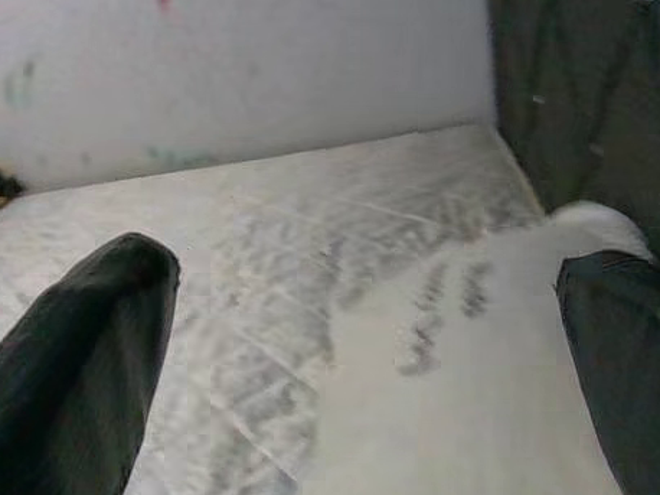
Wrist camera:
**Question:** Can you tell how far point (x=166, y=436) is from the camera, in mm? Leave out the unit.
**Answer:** 655

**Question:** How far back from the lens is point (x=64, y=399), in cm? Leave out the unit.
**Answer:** 6.2

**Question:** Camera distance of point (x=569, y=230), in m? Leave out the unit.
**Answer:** 0.562

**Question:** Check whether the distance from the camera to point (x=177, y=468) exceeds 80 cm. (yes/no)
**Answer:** no

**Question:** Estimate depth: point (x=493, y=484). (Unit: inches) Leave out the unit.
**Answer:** 12.6

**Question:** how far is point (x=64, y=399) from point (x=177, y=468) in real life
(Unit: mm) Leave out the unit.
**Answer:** 605

